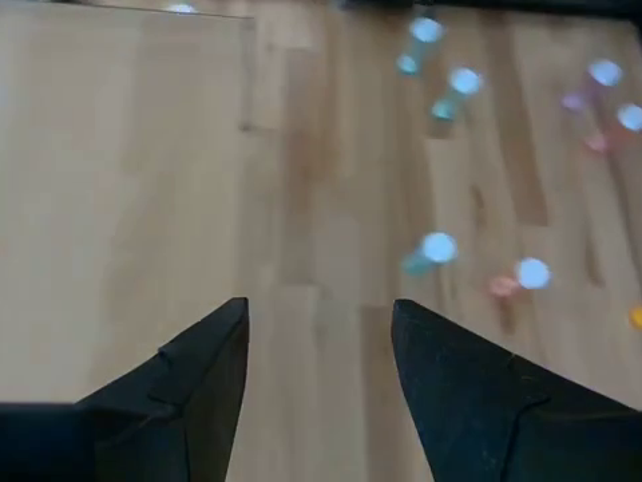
The surface at (221, 184) or the surface at (360, 194): which one is nearer the camera?
Answer: the surface at (221, 184)
what is distance of the surface at (444, 370) to the camera
A rough figure will do.
Answer: 8cm
What's the z-distance of the surface at (131, 221) from the camera? A rough figure will do.
Answer: 26cm
Work out how far the surface at (444, 370) is from the surface at (549, 26). A rough figure will do.
Answer: 65cm
